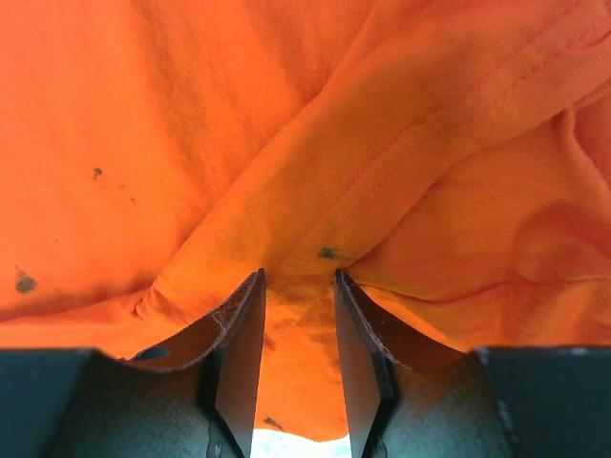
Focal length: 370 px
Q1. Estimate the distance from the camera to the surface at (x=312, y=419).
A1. Approximately 19.4 cm

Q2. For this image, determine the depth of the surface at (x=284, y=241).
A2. Approximately 14.6 cm

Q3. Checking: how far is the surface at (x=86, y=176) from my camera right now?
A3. Approximately 16.9 cm

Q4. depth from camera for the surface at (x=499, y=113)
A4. Approximately 10.5 cm

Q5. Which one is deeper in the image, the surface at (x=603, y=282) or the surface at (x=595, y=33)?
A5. The surface at (x=603, y=282)

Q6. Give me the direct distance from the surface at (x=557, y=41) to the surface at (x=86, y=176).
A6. Approximately 18.2 cm

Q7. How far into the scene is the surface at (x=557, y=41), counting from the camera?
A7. Approximately 9.4 cm

